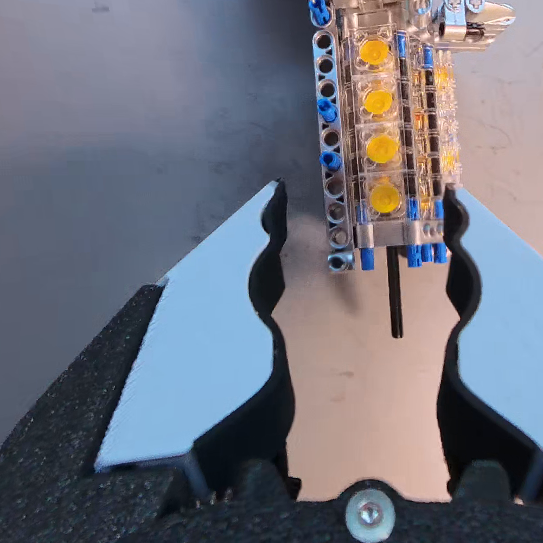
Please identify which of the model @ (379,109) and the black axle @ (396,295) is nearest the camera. model
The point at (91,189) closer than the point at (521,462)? No.
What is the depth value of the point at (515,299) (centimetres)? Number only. 8.1
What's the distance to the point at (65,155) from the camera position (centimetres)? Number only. 18.2
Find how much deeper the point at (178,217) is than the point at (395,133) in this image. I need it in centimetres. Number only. 4.8
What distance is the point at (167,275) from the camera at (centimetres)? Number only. 10.5
